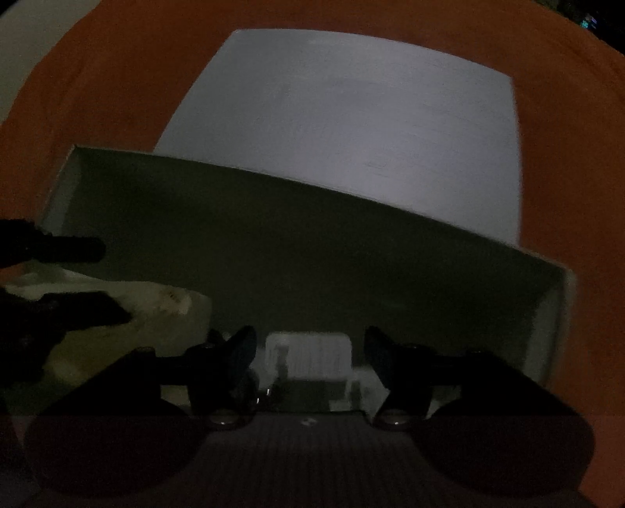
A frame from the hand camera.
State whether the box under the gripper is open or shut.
The box is open, so its inside can be seen.
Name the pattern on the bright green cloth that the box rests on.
The surface around the box is orange, not bright green, and it has no obvious pattern.
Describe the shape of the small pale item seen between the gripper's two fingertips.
Rectangular with rounded corners
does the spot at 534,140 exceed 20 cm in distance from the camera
Yes.
